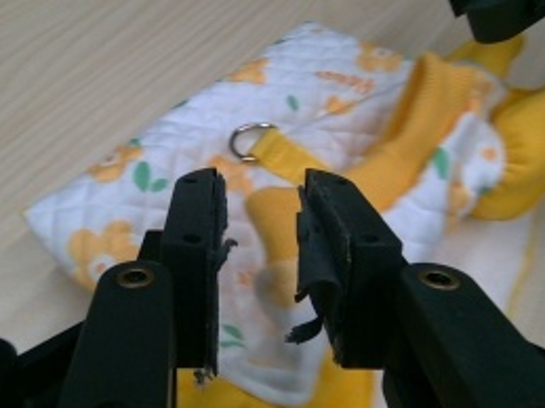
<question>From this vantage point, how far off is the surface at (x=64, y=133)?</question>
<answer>Roughly 22.0 cm.</answer>
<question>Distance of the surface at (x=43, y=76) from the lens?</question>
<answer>The depth is 23.8 cm.</answer>
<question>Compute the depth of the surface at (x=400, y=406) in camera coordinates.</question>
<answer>The camera is 7.2 cm from the surface at (x=400, y=406).</answer>
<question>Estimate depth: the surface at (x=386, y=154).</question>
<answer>Looks like 16.9 cm.</answer>
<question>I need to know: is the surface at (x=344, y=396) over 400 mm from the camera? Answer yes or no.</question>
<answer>no</answer>
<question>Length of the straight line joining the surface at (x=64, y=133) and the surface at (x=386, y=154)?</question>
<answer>Approximately 15.6 cm.</answer>
